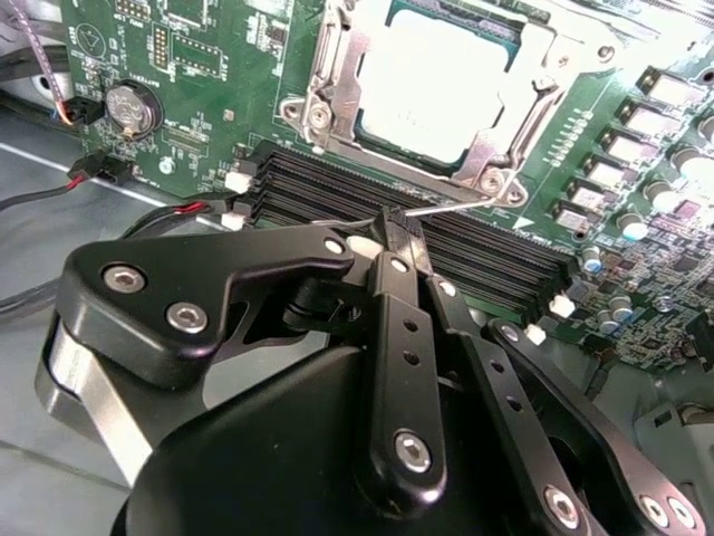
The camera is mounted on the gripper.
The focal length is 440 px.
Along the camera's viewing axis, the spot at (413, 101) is 0.152 m out.
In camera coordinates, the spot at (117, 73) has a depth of 0.179 m.
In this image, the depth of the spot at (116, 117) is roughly 0.186 m.
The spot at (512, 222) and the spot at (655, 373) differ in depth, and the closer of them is the spot at (512, 222).
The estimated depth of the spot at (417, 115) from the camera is 0.155 m.
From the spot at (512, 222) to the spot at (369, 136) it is 0.069 m.
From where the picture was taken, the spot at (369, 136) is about 0.168 m away.
